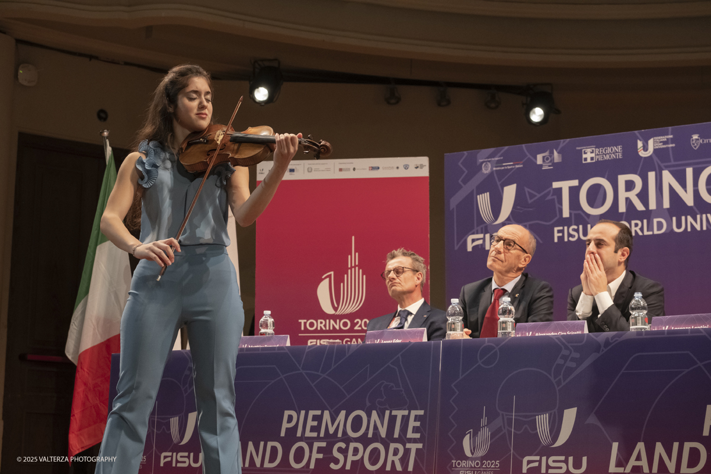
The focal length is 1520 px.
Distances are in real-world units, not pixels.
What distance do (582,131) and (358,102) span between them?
7.44ft

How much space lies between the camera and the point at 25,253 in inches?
431

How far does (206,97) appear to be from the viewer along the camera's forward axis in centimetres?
407

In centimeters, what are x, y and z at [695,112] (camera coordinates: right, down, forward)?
(308, -113, 1380)

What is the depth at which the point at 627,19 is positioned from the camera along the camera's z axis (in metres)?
11.9

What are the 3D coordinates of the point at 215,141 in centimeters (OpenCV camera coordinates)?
(-36, -25, 396)

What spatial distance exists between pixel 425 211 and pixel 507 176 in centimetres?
153

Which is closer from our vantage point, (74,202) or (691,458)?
(691,458)

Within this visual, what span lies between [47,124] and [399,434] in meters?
6.73

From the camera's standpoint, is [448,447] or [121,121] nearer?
[448,447]

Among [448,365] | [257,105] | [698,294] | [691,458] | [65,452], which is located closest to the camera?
[691,458]

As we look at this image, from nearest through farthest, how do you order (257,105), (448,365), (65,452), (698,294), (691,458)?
(691,458), (448,365), (698,294), (65,452), (257,105)

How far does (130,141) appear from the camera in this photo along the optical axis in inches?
466

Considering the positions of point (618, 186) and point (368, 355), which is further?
point (618, 186)

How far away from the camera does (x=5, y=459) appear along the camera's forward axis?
10242mm

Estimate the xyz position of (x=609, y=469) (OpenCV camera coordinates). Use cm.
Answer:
(75, 69, 452)

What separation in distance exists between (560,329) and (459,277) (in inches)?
98.3

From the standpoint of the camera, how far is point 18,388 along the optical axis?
1055cm

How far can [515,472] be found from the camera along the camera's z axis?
477 cm

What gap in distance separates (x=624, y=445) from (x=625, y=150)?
8.53ft

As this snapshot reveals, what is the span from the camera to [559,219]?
710 centimetres

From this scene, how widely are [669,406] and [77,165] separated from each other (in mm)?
7768

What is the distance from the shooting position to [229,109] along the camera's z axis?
12437 mm
